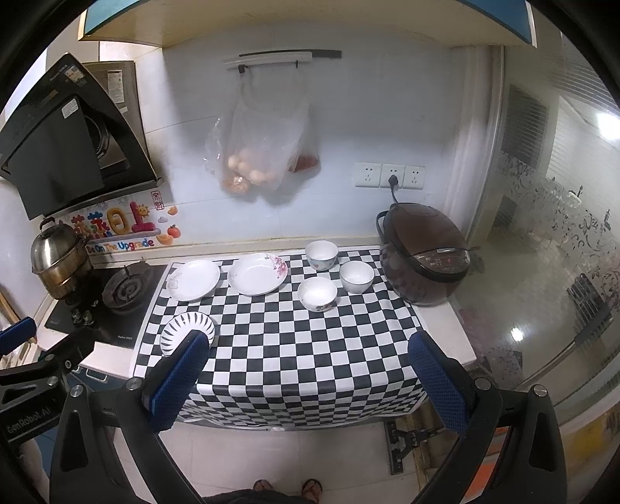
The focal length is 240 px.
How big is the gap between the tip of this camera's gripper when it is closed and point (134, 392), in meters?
0.096

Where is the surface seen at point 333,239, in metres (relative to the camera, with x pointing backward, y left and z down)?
(-0.941, -0.098, -0.089)

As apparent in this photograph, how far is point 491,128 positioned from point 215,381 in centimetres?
108.2

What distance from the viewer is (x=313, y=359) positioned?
0.588m

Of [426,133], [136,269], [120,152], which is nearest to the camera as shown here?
[120,152]

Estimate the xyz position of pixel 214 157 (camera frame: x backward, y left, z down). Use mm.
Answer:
(-610, 273, -304)

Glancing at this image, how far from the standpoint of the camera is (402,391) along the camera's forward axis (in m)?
0.561

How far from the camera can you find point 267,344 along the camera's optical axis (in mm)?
623

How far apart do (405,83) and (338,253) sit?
0.680 metres

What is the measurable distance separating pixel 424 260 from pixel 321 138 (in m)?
0.482

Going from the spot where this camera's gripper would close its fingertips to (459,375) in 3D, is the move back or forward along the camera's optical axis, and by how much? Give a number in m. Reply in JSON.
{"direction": "back", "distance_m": 0.052}

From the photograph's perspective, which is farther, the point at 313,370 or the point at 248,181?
the point at 248,181

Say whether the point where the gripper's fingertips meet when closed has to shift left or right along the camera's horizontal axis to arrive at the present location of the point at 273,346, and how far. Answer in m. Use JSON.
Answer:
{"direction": "left", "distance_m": 0.096}

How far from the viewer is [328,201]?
2.751 feet

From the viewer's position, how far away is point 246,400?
525 mm

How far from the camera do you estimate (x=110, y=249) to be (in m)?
0.886

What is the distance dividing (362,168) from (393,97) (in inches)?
10.98

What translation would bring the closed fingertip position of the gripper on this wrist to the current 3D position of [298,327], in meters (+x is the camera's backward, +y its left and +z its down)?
(-0.538, 0.028, 0.152)

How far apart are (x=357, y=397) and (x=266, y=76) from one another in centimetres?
93.1

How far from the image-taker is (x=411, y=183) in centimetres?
79.6

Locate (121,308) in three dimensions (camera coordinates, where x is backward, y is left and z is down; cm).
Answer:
(-66.3, 68.6, 17.0)

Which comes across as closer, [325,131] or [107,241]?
[325,131]

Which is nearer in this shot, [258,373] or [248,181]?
[258,373]

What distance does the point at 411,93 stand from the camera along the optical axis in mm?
574

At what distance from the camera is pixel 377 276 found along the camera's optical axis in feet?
2.698

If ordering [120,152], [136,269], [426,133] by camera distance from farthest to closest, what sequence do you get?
[136,269] → [426,133] → [120,152]

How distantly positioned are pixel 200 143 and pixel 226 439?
1333mm
